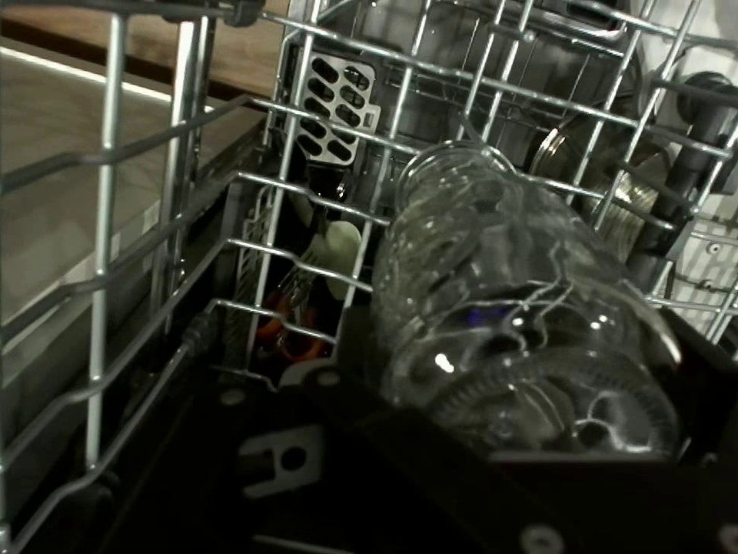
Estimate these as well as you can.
### Need to know the nearer one: the surface at column 250, row 322 or the surface at column 695, row 494.
surface at column 695, row 494

### Is it the case that the surface at column 634, row 315 lies farther from the camera than the surface at column 16, row 111?
No.

### The surface at column 646, row 171 or the surface at column 613, row 475: which one is nearer the camera?
surface at column 613, row 475

### How far off is the surface at column 715, row 203 from whoever took this picture in inches?
13.0

### I need the actual distance from the surface at column 695, row 494 to the surface at column 634, row 315, not the on-screen one. In inches, please.
2.1

